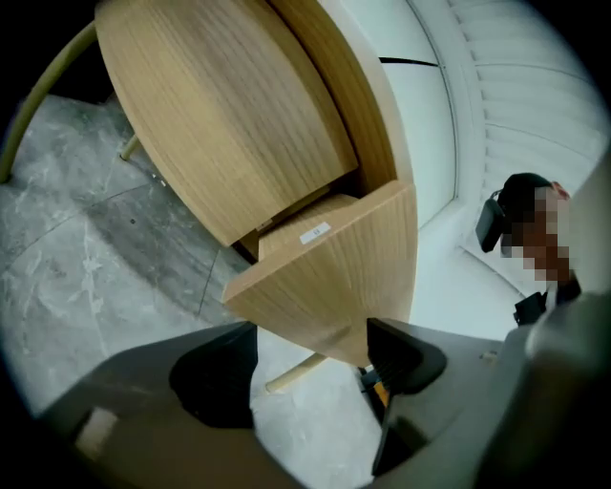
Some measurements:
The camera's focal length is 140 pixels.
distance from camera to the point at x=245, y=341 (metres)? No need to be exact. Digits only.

0.1

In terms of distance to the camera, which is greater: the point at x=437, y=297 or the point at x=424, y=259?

point at x=437, y=297

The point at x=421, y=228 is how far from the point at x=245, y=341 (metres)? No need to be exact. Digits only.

1.8

